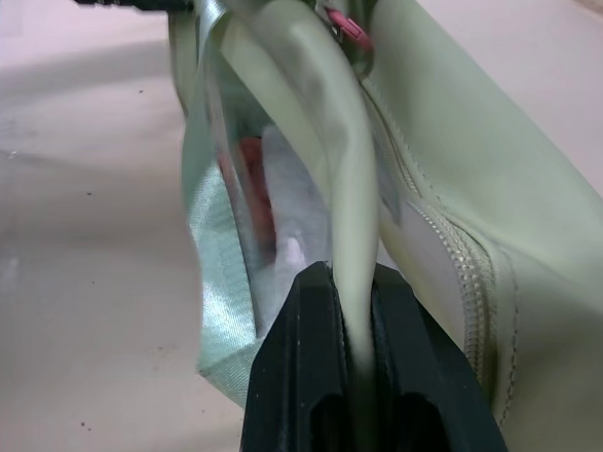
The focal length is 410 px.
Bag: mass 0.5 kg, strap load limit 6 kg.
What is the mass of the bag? The bag's mass is 0.5 kg.
Find the distance between the spot at (42,175) and the camera. (Unit: cm) 28.9 cm.
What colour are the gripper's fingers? The gripper's fingers are black.
What depth does the camera see the spot at (287,98) at, in cm? It's about 11.5 cm away.
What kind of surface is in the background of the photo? A pale, speckled surface
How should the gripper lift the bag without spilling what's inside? Hold the strap firmly between both fingers and raise it slowly so that the bag doesn't tip.
Give me the depth of the pale green strap at pixel (348,192). (Unit: cm) About 8.0 cm.
